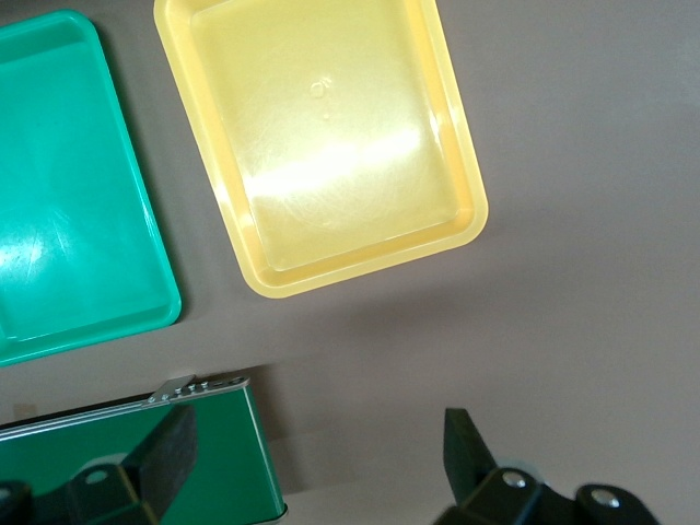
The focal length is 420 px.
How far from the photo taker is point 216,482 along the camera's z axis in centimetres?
44.4

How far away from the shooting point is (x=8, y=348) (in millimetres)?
495

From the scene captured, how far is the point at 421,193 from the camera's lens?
1.494 feet

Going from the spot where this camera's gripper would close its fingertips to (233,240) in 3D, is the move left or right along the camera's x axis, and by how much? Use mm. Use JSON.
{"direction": "left", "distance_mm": 114}

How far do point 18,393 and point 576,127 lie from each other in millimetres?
714

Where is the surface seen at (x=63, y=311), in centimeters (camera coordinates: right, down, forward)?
(-33.9, 5.5, 49.2)

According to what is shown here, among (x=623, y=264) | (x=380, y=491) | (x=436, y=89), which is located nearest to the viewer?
(x=436, y=89)

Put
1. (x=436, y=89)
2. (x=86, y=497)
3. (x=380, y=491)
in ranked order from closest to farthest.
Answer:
(x=86, y=497) < (x=436, y=89) < (x=380, y=491)

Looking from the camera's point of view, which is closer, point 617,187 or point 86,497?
point 86,497

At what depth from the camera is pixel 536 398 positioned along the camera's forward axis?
48.9cm

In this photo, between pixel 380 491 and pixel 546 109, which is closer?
pixel 546 109

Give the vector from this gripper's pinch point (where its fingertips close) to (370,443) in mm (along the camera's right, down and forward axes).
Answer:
(32, 155, 341)

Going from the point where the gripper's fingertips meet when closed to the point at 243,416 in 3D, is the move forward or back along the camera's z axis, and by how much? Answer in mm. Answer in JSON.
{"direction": "forward", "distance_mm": 268}

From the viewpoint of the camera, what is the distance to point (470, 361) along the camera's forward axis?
485mm

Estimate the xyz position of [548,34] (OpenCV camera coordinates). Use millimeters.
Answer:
(199, -234, 427)

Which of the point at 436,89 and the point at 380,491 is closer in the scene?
the point at 436,89

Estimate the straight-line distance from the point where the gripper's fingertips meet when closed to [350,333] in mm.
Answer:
321

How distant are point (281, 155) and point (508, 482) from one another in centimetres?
40.7

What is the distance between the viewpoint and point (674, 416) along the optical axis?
48.6 cm

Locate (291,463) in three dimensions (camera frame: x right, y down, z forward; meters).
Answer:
(-0.075, 0.242, 0.513)

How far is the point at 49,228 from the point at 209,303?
0.654 feet

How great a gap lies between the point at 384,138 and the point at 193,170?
8.30 inches

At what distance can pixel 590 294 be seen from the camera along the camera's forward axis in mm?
468

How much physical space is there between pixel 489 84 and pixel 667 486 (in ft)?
1.678

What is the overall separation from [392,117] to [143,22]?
0.915ft

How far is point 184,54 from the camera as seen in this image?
0.423 meters

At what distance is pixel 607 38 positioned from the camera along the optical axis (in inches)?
16.76
